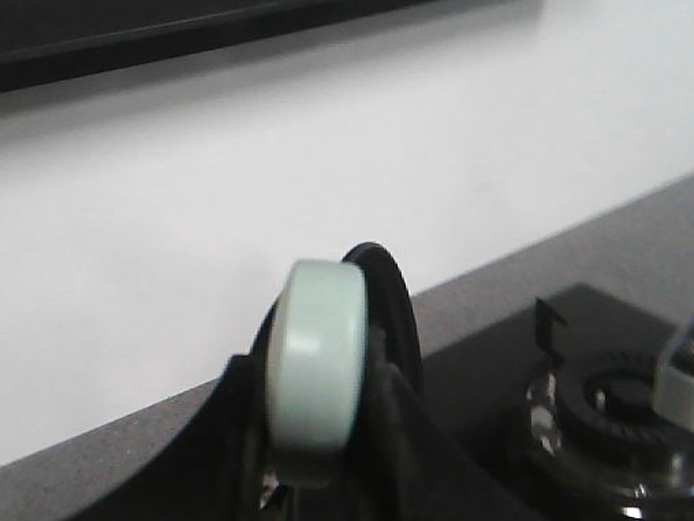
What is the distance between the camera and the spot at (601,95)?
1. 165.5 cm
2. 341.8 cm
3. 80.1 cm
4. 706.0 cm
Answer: 3. 80.1 cm
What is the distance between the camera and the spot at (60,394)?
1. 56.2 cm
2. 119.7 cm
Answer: 1. 56.2 cm
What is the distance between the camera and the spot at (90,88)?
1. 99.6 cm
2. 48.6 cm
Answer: 2. 48.6 cm
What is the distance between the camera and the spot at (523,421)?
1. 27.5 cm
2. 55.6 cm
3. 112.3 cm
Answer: 2. 55.6 cm
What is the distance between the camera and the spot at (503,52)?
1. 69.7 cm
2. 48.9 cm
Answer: 1. 69.7 cm
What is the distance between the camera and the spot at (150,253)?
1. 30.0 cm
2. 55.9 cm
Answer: 2. 55.9 cm
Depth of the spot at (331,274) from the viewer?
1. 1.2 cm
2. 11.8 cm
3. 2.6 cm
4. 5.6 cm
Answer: 2. 11.8 cm
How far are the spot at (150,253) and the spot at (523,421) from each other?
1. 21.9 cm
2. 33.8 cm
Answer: 2. 33.8 cm
